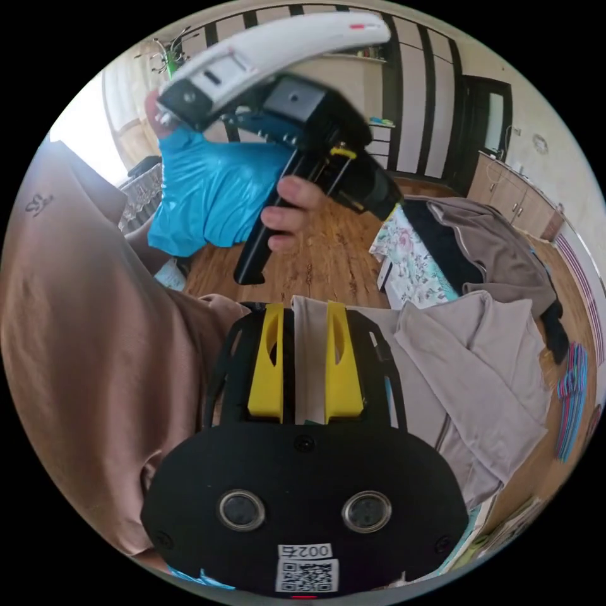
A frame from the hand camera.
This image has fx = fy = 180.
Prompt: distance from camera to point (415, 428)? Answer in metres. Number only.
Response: 0.332

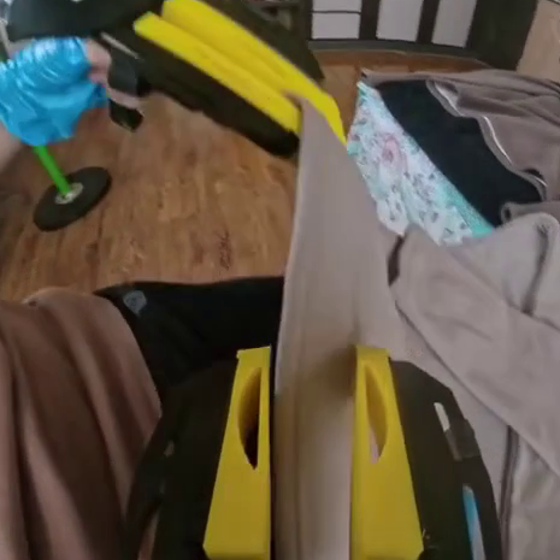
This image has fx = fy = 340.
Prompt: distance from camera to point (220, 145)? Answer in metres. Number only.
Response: 2.980

